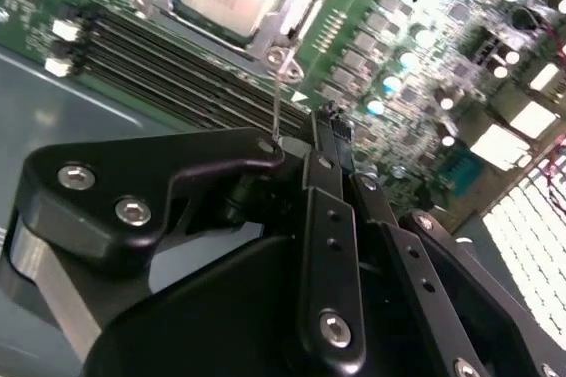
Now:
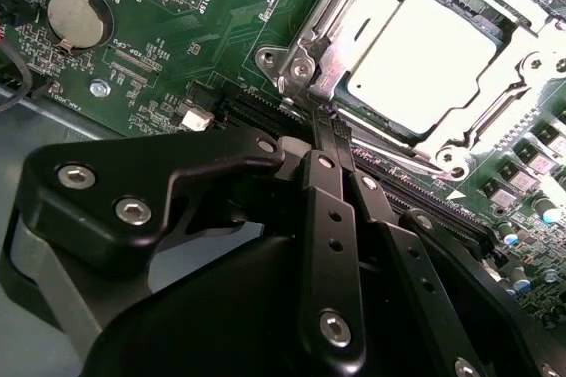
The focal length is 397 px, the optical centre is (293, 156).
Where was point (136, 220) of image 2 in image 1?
on the gripper
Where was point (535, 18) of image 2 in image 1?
out of view
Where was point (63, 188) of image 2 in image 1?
on the gripper
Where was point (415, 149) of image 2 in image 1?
[248, 52]
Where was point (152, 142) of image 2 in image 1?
on the gripper
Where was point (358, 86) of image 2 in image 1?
out of view
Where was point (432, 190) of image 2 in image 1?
[278, 93]
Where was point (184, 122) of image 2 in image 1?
[56, 31]
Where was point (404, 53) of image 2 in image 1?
out of view
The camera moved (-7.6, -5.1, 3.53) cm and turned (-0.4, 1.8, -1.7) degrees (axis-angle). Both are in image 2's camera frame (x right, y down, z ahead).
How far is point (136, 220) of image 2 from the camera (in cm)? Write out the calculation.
Same point in image 1: it moves with the camera, so can't triangulate
Depth ≈ 7.0 cm
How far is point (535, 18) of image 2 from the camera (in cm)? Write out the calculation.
Same point in image 1: out of view, so can't triangulate
Depth ≈ 13.6 cm
